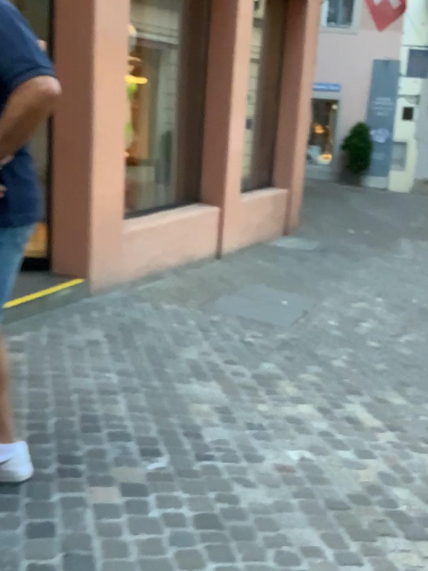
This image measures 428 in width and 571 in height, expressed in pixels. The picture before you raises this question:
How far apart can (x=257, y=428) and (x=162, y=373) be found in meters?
0.69

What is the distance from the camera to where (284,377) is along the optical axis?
156 inches

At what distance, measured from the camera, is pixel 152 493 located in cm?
245

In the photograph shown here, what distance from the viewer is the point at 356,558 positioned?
2266 mm

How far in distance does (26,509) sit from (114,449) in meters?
0.55

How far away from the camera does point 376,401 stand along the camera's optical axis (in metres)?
3.83

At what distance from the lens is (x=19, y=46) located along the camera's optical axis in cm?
199

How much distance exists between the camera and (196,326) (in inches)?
181

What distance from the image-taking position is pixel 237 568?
2.10 metres

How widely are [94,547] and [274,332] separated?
278cm

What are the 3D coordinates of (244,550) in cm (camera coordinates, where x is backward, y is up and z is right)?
(-219, -80, 9)

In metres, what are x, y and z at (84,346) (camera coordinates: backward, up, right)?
(-3.93, -0.33, -0.69)

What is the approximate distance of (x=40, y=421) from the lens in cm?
292

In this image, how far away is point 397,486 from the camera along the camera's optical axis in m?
2.83

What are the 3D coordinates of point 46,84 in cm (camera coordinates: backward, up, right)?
(-197, 54, -45)
